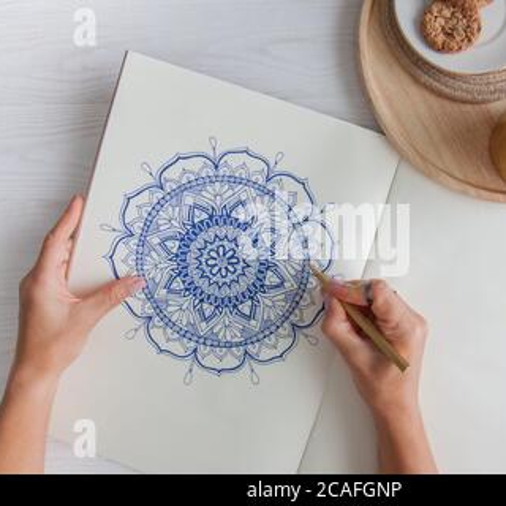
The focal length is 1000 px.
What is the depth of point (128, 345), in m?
0.711
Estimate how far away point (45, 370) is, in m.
0.693
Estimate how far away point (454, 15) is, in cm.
69.2
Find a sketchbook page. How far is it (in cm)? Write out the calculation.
Position in the image: (212, 274)
Edges: (177, 470), (241, 90)
Size in pixels = sqrt((241 - 177)^2 + (470 - 90)^2) = 385 px
Actual size ≈ 27.5 cm
Depth = focal length * actual size / size in pixels = 1000 * 27.5 / 385 = 71.4 cm
